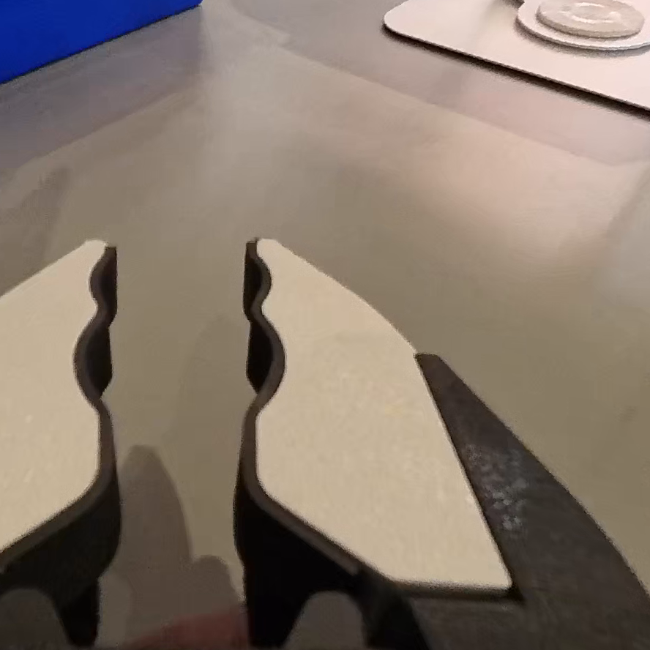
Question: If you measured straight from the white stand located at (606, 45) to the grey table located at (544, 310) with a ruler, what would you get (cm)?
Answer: 23.9 centimetres

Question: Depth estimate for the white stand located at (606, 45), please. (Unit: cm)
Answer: 40.9 centimetres

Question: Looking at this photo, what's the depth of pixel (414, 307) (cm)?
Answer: 25.4 centimetres

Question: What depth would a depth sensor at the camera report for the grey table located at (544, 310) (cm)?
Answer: 26.2 centimetres

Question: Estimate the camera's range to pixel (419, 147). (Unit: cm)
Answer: 33.3 centimetres

